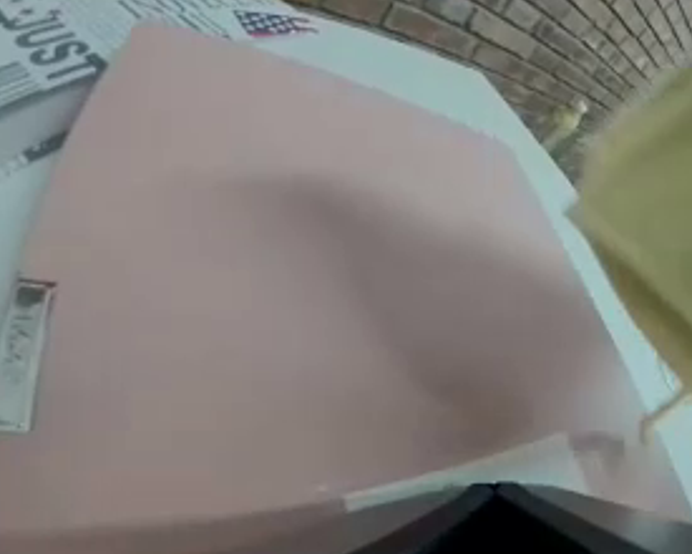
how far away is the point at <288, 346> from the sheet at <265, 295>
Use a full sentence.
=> distance from the sheet at <265, 295> to the point at <288, 346> is roughly 1.6 cm
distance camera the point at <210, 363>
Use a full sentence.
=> Looking through the camera, the point at <210, 363> is about 9.6 cm away.
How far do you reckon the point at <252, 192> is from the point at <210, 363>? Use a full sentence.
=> From the point at <252, 192> to the point at <210, 363> it is 6.1 cm.
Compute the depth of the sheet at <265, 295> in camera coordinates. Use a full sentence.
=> The sheet at <265, 295> lies at roughly 11.3 cm from the camera.
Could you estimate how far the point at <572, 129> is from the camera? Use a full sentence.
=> The distance from the camera to the point at <572, 129> is 88.7 cm.
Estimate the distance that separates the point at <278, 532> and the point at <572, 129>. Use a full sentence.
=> Going straight from the point at <278, 532> to the point at <572, 129> covers 111.4 cm.
